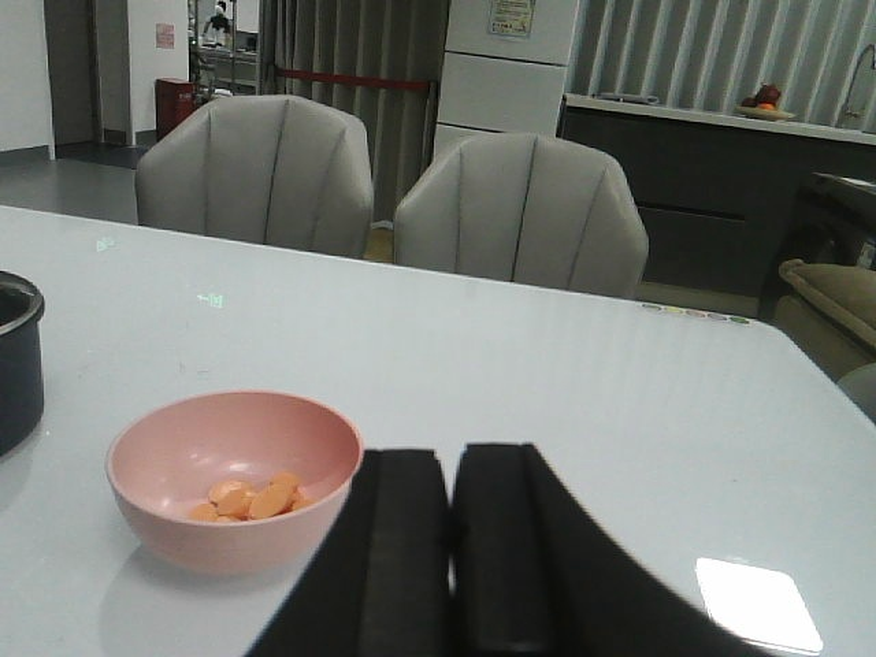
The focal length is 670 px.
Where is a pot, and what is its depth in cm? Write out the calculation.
Pixel: (22, 304)
Endpoints: (21, 278), (21, 441)
Size in pixels = 441 - 278 = 163 px
Physical size ~ 11.5 cm
Depth = focal length * physical size / size in pixels = 670 * 11.5 / 163 = 47.3 cm
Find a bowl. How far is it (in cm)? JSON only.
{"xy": [193, 444], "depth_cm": 41.1}
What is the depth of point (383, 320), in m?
0.733
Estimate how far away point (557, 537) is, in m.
0.087
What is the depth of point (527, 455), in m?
0.111
